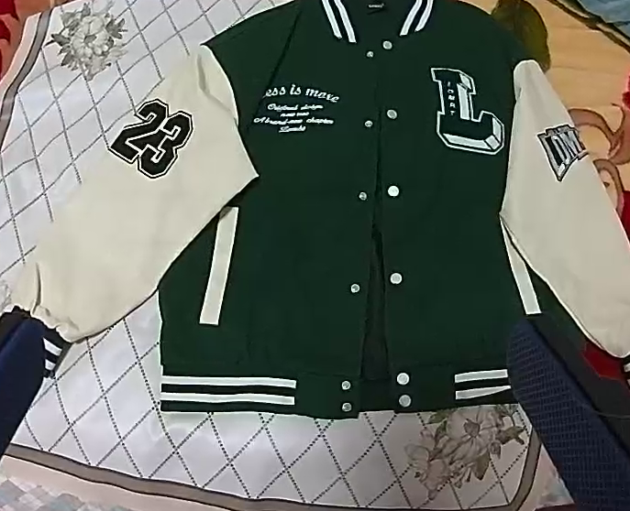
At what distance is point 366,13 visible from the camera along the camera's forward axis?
30.75 inches

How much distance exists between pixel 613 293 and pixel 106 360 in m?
0.61

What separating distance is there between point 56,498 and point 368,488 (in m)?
0.36

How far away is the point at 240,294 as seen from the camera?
2.123ft

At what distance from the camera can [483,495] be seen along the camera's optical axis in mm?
601

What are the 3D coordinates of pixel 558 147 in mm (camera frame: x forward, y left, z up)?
(696, -328, 132)

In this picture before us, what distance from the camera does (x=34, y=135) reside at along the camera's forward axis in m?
0.71

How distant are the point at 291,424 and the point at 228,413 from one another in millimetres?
68

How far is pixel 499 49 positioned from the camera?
29.65 inches

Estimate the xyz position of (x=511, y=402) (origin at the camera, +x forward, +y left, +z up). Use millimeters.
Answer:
(604, -222, -173)

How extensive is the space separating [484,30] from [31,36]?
0.70 metres

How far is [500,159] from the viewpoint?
2.301 ft

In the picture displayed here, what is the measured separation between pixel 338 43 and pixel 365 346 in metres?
0.42

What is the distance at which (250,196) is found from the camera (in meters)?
0.69

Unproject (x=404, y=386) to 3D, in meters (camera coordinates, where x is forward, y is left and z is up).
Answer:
(0.610, -0.099, -0.147)

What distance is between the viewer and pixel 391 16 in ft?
2.55

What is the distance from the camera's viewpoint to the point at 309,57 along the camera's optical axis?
75.7 cm

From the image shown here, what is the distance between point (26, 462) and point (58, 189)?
0.36m
